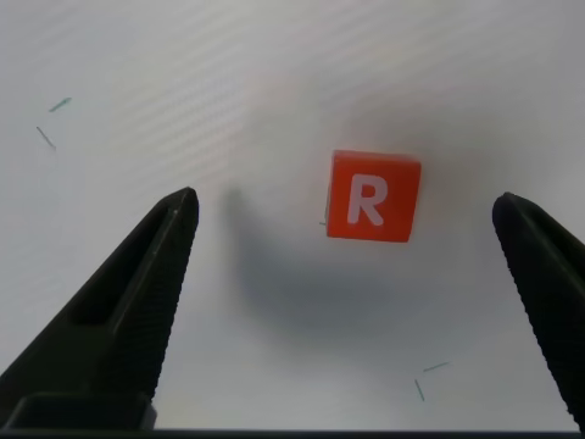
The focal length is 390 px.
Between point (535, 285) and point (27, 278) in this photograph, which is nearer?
point (535, 285)

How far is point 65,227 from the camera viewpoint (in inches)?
6.32

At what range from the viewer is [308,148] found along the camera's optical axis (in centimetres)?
14.4

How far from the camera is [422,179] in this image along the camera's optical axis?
0.14m

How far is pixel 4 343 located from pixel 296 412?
135mm

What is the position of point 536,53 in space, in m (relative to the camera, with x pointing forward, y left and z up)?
(0.128, -0.083, 0.057)

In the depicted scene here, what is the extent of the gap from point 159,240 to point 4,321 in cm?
12.9

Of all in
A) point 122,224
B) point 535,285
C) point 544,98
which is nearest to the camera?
point 535,285

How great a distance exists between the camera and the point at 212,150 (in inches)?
5.78

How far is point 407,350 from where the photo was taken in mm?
169

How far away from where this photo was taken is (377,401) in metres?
0.18

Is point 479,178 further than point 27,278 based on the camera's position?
No

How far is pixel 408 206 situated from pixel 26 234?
150 millimetres

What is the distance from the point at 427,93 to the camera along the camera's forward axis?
135mm

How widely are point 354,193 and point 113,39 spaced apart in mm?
98

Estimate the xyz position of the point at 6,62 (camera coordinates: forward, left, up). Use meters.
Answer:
(0.142, 0.100, 0.055)

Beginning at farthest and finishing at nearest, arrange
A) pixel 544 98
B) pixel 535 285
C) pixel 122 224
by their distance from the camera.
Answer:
pixel 122 224 → pixel 544 98 → pixel 535 285

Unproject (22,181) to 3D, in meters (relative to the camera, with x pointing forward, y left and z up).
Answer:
(0.156, 0.104, 0.015)

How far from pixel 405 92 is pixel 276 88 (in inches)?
1.78

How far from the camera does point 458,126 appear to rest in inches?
5.43

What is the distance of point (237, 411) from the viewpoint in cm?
18.5

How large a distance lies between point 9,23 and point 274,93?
0.306 ft

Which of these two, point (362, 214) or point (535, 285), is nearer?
point (535, 285)
